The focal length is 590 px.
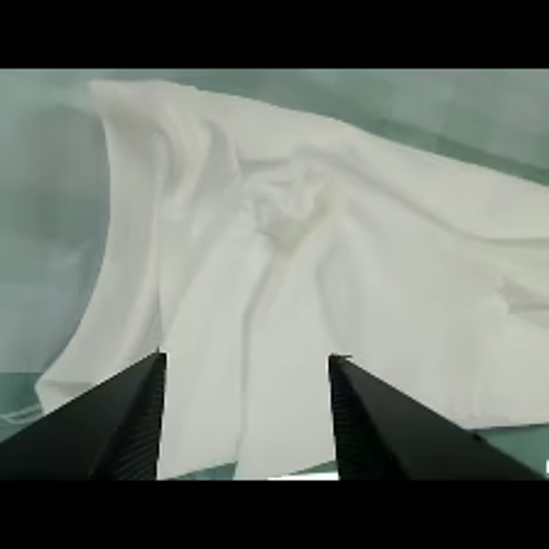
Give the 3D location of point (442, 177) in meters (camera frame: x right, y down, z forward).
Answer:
(0.108, -0.062, 0.342)

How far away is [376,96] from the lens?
11.84 inches

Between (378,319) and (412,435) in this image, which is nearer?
(412,435)

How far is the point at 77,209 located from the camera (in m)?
0.242

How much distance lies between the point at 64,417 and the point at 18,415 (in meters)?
0.192

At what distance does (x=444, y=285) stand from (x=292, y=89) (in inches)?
6.54

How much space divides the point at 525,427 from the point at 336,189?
0.896ft

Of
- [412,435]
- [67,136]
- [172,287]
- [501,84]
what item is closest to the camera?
[412,435]

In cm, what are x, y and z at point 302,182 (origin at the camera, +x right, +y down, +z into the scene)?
(2.3, -5.1, 29.5)

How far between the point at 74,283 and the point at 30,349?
0.034 m

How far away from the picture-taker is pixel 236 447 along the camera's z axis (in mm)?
321

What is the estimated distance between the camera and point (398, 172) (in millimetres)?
325

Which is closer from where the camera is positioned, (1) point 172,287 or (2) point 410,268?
(1) point 172,287

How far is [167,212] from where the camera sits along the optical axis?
0.866ft

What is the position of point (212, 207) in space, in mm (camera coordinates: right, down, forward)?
(-21, -36, 276)

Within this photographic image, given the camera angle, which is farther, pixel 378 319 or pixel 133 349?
pixel 378 319

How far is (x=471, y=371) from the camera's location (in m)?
0.406

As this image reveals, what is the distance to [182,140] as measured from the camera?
0.835 feet

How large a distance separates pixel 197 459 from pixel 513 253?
0.811 feet

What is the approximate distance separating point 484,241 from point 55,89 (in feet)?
0.894

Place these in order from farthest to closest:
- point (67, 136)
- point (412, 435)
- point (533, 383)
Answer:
point (533, 383) → point (67, 136) → point (412, 435)

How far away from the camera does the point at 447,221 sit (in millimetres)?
355

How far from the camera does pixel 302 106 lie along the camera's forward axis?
281mm
